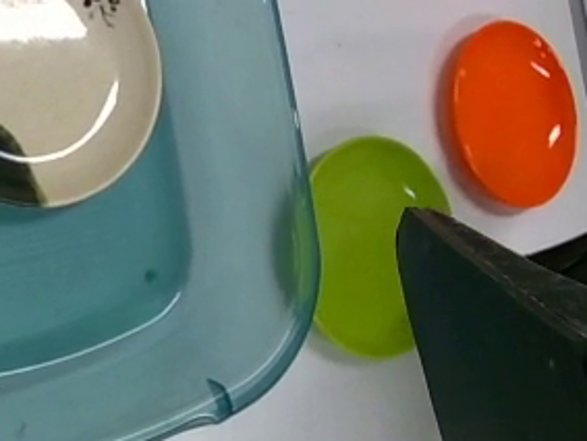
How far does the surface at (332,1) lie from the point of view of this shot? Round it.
The camera is 0.57m from the surface at (332,1).

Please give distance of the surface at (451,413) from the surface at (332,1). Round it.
Somewhere around 0.47m.

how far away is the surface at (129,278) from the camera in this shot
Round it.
It's about 0.47m away.

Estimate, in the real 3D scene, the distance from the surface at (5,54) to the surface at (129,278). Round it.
About 0.15m, straight-line.

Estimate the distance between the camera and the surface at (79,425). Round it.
Its depth is about 0.45m.

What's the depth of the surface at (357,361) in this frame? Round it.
The camera is 0.57m from the surface at (357,361).

